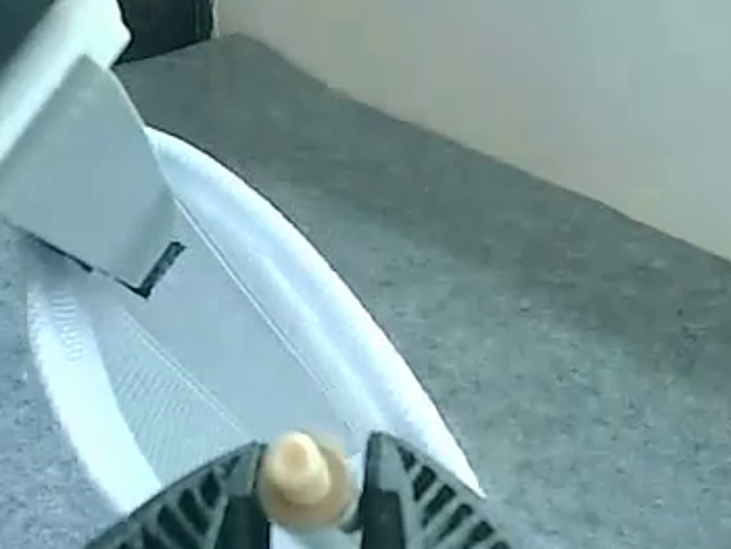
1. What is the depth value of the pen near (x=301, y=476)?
~11.6 centimetres
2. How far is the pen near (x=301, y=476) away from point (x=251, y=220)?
~5.2 centimetres
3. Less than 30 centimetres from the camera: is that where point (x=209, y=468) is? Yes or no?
yes
